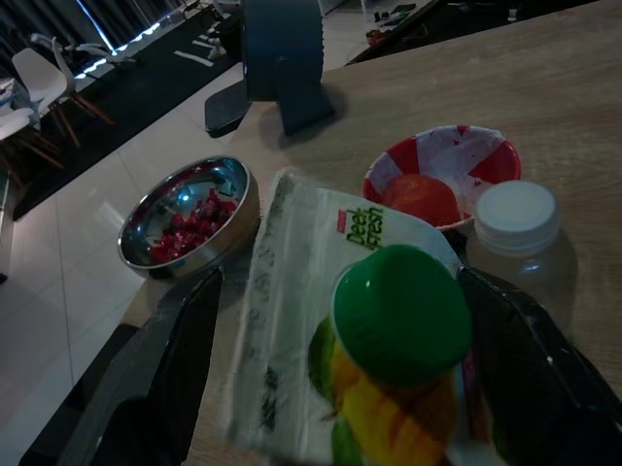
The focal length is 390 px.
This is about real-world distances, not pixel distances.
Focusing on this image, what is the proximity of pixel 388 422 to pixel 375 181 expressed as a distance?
305 millimetres

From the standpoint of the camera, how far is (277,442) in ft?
0.28

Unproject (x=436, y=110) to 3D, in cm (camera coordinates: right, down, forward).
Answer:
(15.8, -16.4, 50.1)

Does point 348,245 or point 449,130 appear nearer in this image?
point 348,245

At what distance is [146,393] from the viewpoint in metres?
0.06

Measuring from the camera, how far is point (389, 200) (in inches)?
14.45

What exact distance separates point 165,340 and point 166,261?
1.337 ft

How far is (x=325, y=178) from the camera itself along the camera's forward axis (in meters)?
0.50

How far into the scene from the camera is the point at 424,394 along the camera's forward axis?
87mm

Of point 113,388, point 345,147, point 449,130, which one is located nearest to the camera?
point 113,388

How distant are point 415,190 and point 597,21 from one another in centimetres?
36.8

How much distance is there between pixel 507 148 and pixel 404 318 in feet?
0.96

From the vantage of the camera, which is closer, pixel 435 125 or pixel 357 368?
pixel 357 368

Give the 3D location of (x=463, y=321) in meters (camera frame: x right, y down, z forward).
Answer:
(0.032, 0.018, 0.085)

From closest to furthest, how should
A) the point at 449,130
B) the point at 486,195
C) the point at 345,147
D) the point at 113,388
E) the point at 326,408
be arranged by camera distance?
the point at 113,388
the point at 326,408
the point at 486,195
the point at 449,130
the point at 345,147

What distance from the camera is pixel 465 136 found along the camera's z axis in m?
0.36

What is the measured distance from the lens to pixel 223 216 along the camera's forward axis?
18.90 inches

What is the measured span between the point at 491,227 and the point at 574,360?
5.98 inches

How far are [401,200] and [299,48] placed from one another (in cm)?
28.7

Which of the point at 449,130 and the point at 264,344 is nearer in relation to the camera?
the point at 264,344

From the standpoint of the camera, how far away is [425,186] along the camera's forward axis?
0.36 meters

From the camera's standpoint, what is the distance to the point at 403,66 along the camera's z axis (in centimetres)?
60.8

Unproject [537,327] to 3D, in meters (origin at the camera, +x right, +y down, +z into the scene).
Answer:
(0.043, 0.017, 0.075)
